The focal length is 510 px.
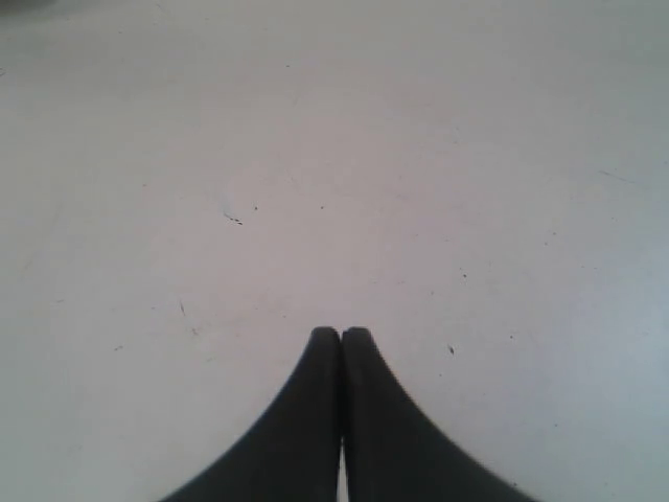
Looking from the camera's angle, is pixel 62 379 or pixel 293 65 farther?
pixel 293 65

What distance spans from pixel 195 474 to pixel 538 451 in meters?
0.145

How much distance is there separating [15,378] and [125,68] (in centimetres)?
28.6

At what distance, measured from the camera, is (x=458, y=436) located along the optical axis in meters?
0.226

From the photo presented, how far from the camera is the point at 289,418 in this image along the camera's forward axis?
7.9 cm

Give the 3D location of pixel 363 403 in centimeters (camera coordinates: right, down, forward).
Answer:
(0.5, 2.9, 8.4)

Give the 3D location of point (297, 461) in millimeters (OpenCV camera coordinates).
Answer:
(-5, 31, 68)

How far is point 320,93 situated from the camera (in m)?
0.429

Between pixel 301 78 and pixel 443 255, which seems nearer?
pixel 443 255

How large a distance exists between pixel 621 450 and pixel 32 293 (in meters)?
0.290

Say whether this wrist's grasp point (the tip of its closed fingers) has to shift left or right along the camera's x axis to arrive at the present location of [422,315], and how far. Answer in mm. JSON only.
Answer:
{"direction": "right", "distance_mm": 46}

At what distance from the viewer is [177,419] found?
225 mm

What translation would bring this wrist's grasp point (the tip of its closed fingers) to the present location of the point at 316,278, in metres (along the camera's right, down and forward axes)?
(-0.011, -0.004, 0.166)

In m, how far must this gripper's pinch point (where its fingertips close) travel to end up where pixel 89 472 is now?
0.149

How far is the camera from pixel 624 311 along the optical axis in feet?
0.927

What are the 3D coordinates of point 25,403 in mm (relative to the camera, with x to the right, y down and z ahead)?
(-134, 77, 227)

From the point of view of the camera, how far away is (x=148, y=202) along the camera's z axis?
1.052 feet

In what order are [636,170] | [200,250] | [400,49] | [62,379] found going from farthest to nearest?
[400,49] → [636,170] → [200,250] → [62,379]

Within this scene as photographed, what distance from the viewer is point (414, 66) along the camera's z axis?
0.474 metres

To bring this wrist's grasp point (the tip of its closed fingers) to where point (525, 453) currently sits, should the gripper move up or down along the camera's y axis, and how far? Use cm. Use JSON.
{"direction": "down", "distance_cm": 6.5}

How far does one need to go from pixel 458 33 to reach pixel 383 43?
0.087 meters

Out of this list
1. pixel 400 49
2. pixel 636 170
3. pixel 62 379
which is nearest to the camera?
pixel 62 379

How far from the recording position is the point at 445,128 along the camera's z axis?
0.403 metres

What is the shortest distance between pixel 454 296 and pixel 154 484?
170 millimetres

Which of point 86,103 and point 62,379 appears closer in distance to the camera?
point 62,379

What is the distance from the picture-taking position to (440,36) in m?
0.524

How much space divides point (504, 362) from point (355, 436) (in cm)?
19.7
